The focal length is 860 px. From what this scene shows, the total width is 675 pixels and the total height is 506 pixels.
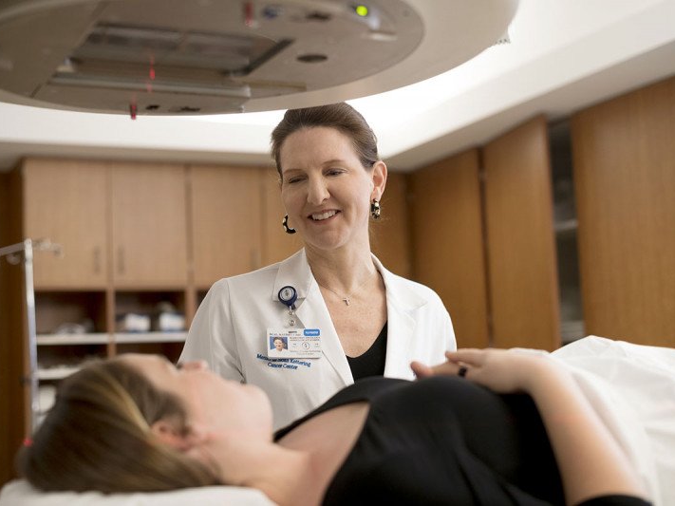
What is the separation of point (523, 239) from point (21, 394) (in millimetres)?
3217

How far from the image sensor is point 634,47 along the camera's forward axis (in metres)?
3.71

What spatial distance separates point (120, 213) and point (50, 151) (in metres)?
0.56

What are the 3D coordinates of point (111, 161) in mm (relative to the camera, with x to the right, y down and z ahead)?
(-1421, -573, 5437)

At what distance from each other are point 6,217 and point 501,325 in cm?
336

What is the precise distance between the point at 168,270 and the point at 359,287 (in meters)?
3.39

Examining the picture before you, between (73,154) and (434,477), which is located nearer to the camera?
(434,477)

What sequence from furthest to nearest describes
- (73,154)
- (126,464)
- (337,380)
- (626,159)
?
1. (73,154)
2. (626,159)
3. (337,380)
4. (126,464)

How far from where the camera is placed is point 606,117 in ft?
14.6

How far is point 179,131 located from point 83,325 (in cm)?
141

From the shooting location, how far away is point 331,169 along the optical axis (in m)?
2.07

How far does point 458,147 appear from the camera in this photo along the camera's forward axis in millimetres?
5461

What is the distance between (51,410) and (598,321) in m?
3.68

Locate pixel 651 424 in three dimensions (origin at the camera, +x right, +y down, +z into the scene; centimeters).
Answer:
(52, 28, 142)

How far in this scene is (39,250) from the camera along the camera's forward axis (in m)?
5.16

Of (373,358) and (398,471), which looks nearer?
(398,471)

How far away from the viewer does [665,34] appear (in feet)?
11.7

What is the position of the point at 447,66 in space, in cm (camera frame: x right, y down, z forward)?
(18, -30, 138)

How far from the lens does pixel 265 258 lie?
5.72 metres

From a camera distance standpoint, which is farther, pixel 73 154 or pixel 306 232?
pixel 73 154

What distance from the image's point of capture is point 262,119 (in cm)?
536

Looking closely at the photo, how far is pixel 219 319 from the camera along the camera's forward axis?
2.08m

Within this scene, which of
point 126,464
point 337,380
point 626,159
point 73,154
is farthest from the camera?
point 73,154
